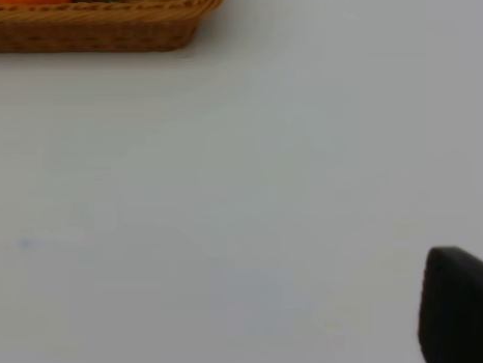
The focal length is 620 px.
fingertip approach offset of the orange-tan basket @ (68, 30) = 41.0 cm
end effector lateral offset to the orange-tan basket = left by 7.8 cm
